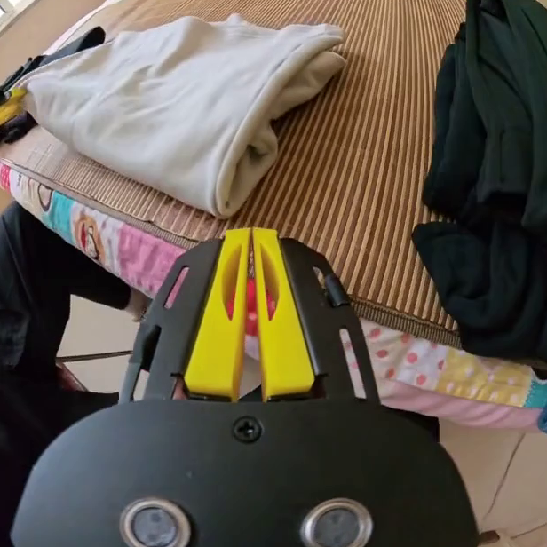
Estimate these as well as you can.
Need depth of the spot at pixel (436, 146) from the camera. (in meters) 0.218
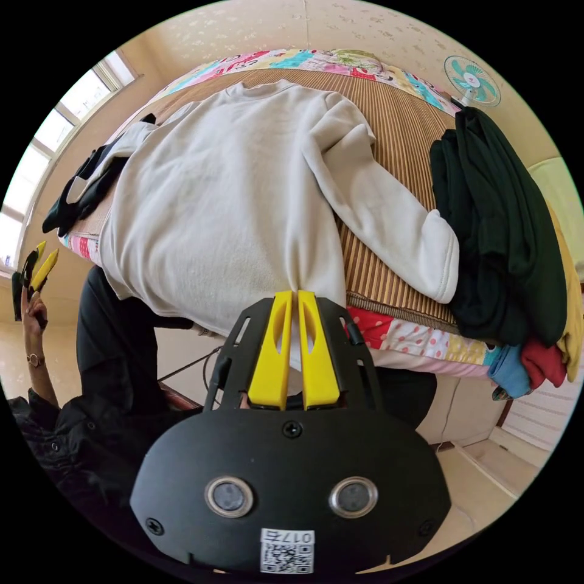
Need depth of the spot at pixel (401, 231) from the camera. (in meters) 0.198
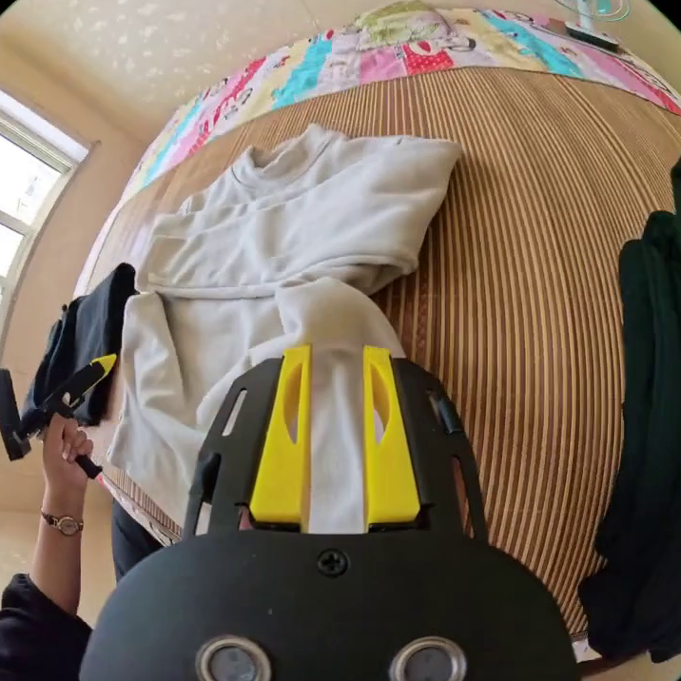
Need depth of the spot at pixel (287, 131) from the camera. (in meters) 0.477
